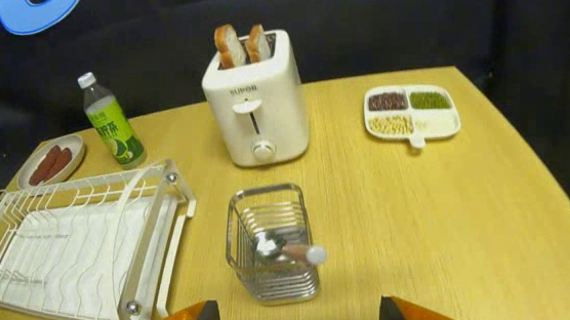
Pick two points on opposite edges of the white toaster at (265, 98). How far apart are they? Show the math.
True size ≈ 12.1 cm
Edges: (213, 113), (301, 88)
Size in the image = √((301 − 213)² + (113 − 88)²) = 91 px
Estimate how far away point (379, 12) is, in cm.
66.2
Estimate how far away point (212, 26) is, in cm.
64.4
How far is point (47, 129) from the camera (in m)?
0.77
